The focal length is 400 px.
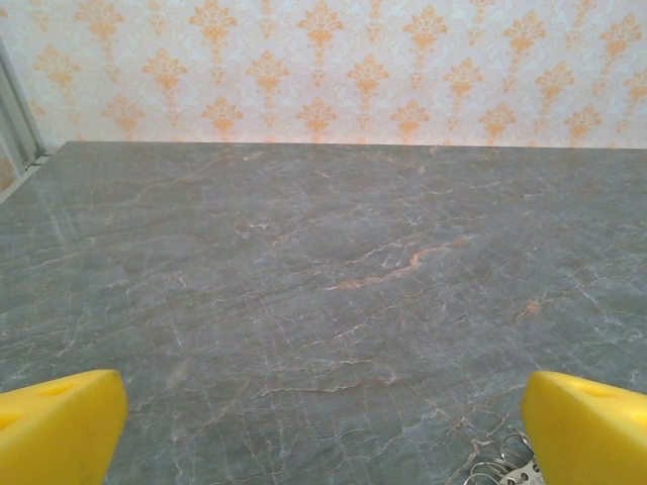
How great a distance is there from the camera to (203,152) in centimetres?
57.2

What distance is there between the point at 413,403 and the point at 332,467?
2.85 inches

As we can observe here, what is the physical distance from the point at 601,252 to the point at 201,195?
45.3 cm

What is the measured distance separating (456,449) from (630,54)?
2.077 feet

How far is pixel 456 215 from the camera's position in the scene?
46.8 cm

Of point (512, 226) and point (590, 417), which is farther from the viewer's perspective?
point (512, 226)

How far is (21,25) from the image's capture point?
1.655ft

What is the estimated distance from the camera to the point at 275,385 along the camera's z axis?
11.15 inches

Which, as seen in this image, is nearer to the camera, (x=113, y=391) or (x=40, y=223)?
(x=113, y=391)

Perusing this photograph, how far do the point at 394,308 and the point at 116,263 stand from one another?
26.4 cm

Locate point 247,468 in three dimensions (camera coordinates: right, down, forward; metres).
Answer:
(-0.043, 0.136, 0.239)

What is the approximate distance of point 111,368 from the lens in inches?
11.33

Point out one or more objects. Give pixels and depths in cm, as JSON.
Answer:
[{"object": "bare grey table", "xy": [333, 263], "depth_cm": 39.1}]

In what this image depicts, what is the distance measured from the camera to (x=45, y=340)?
1.000 feet

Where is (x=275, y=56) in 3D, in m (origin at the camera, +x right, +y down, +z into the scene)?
(-0.059, -0.258, 0.544)

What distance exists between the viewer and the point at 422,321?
336 mm

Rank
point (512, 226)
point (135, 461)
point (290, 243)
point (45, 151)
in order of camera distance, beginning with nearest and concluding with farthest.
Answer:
point (135, 461)
point (290, 243)
point (512, 226)
point (45, 151)

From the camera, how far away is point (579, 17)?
0.54 meters
